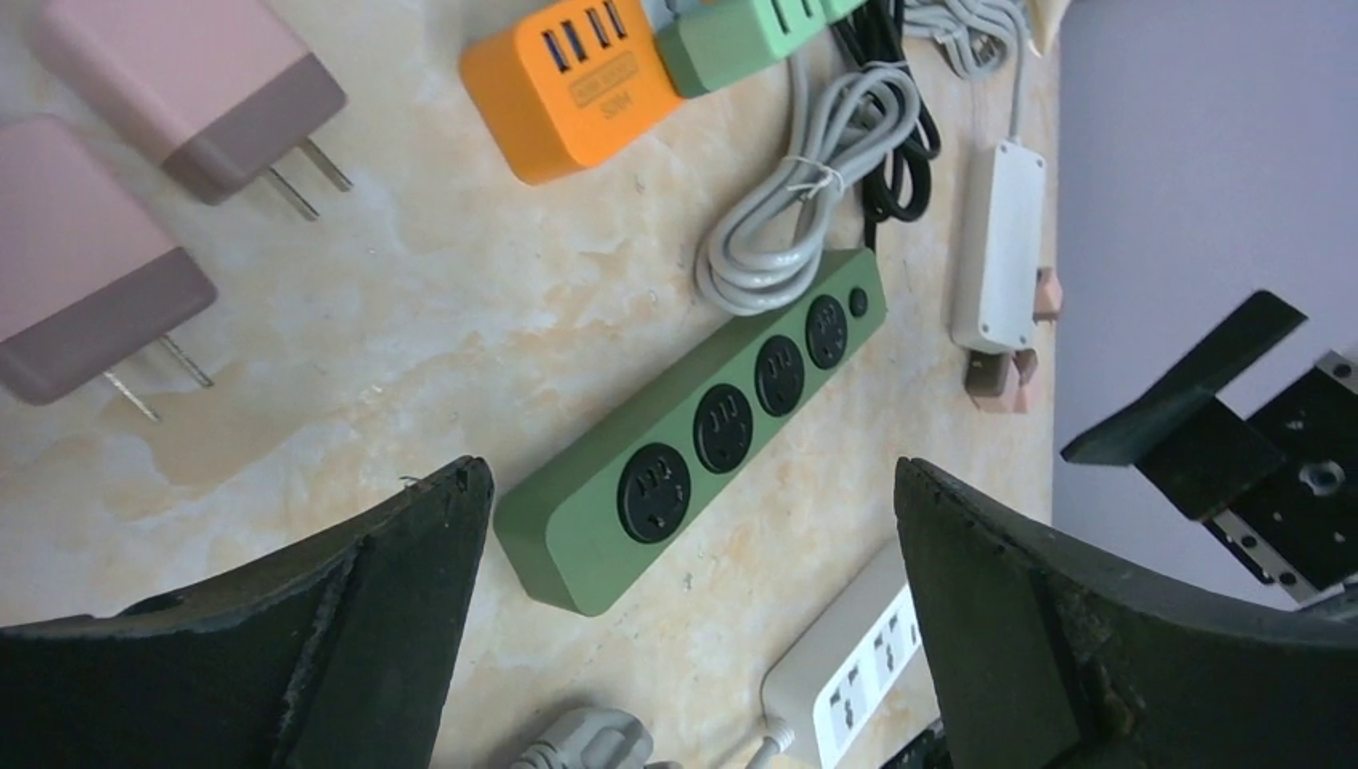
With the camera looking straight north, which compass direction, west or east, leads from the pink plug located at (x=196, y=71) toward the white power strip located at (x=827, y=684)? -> East.
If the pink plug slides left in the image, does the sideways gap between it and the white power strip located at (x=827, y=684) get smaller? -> No.
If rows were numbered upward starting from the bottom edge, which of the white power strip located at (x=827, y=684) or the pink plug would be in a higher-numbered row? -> The pink plug.
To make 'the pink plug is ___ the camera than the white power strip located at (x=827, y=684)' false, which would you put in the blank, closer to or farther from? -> Farther from.
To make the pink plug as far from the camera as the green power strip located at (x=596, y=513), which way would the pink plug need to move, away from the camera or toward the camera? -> Away from the camera.
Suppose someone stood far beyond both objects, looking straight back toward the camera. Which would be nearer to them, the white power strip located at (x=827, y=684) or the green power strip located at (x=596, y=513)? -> The white power strip.
